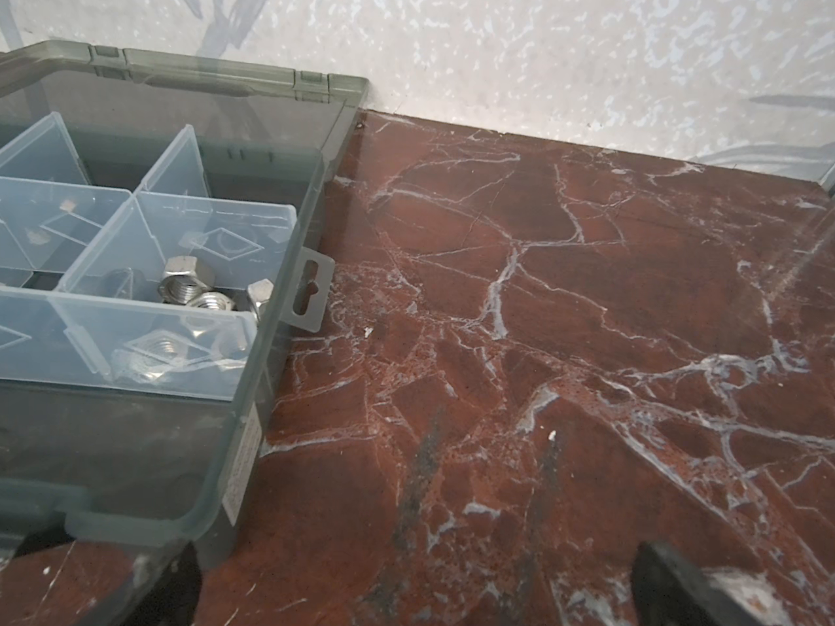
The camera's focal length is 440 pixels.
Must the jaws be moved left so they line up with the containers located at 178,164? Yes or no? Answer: Yes.
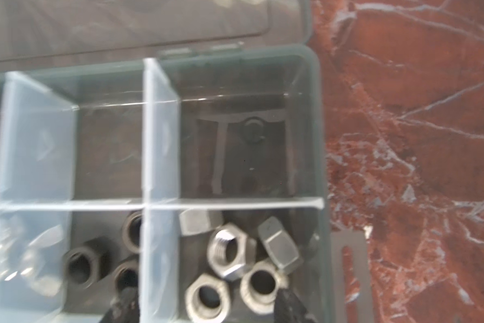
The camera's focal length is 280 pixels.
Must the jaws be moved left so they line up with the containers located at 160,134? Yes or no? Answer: Yes.
